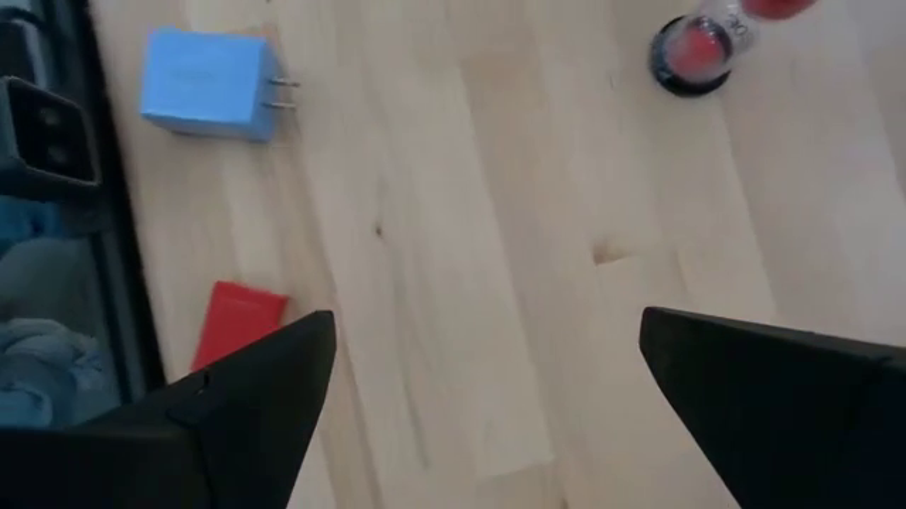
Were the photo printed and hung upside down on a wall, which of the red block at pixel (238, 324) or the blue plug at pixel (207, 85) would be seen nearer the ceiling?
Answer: The red block.
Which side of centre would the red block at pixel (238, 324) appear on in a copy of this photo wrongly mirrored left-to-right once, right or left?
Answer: Right.
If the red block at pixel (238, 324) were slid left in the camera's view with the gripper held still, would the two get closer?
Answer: No.
